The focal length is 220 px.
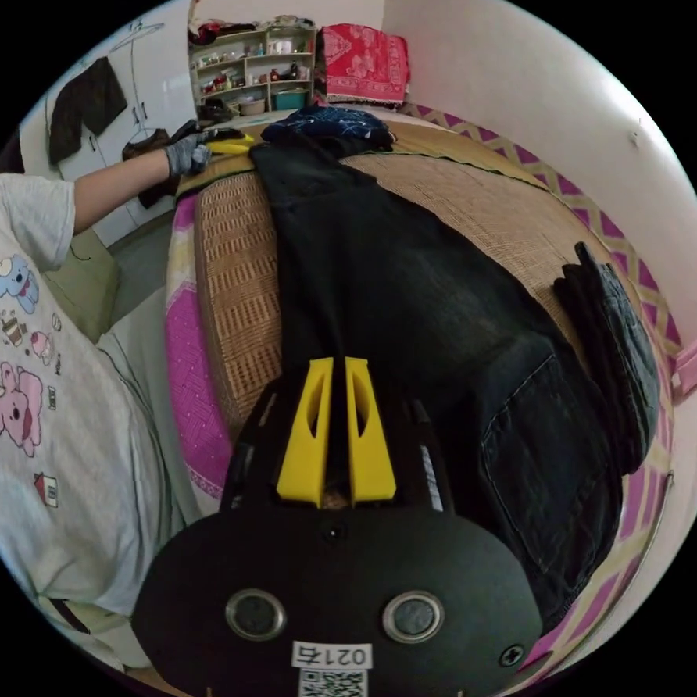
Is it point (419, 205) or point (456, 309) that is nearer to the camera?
point (456, 309)

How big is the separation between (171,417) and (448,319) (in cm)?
45.7

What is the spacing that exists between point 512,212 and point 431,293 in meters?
0.534

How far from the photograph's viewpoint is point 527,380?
0.202 metres

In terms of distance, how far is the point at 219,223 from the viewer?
310 mm

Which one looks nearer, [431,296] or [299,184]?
[431,296]

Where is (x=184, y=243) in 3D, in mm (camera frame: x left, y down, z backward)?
(288, -192, -302)

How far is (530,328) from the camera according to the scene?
0.784 feet

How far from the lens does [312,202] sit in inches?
11.97

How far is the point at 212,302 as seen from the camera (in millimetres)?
238

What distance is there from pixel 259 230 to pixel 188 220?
20.2 cm

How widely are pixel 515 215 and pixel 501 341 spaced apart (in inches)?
20.32

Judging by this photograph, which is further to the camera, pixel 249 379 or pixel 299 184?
pixel 299 184

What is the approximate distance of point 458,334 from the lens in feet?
0.704

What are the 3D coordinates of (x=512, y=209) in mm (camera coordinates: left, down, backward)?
(-473, -406, -462)

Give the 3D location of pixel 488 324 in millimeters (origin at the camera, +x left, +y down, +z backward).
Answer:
(-166, -30, -231)

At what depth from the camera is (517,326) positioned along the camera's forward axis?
23.8cm

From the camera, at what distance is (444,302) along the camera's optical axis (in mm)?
233

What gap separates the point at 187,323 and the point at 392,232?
0.298 meters

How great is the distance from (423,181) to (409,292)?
0.406 meters

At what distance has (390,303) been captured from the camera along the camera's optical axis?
22.4cm
